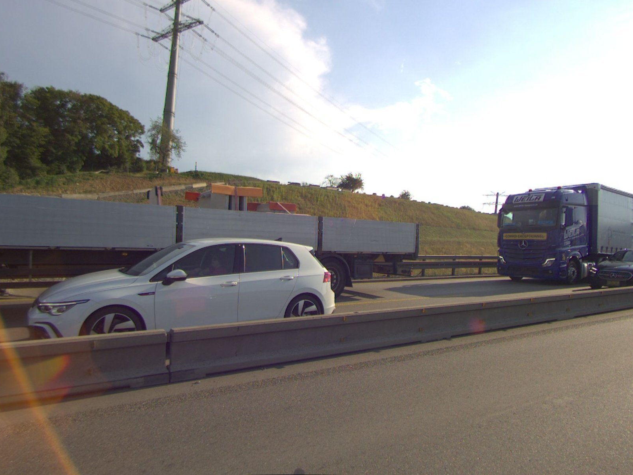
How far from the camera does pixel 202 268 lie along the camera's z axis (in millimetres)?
4973

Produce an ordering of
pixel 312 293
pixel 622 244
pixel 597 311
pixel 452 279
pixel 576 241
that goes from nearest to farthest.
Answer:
pixel 312 293 → pixel 597 311 → pixel 452 279 → pixel 576 241 → pixel 622 244

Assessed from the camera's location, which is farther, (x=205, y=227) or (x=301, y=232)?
(x=301, y=232)

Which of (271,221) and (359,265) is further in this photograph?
(359,265)

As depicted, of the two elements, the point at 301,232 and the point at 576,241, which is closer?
the point at 301,232

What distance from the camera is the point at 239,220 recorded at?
8276 mm

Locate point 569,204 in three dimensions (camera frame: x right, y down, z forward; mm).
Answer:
(10082, -1263, 16120)

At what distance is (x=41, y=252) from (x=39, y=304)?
5.05ft

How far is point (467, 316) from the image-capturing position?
22.0 ft

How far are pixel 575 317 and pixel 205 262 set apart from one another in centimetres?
747

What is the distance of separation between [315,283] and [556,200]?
13.6 m

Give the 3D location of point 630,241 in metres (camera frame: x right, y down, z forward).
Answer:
(14.96, 0.17, 19.46)

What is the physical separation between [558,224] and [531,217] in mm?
2570

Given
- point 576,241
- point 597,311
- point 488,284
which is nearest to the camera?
point 597,311

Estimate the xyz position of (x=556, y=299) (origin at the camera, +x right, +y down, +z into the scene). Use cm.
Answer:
(500, 125, 840)

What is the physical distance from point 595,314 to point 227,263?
7.73 metres

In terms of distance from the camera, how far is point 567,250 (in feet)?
52.6

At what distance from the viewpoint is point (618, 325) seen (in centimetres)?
761

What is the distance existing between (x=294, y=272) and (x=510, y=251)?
45.0 feet

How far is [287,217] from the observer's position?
352 inches

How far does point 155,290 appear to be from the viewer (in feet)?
15.2

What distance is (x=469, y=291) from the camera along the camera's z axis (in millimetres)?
11725

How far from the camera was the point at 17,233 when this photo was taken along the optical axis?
6.11 meters
